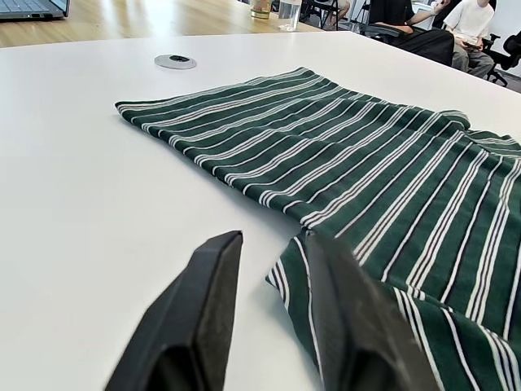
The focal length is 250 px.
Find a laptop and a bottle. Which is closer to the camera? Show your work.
Laptop: at (53, 11), depth ≈ 44.2 cm
Bottle: at (288, 15), depth ≈ 67.4 cm
Compare the depths: 44.2 < 67.4
Answer: laptop
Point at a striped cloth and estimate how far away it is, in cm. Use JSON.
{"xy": [417, 189], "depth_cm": 23.1}
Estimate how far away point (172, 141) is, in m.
0.218
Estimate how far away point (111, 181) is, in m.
0.181
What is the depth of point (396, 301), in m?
0.138
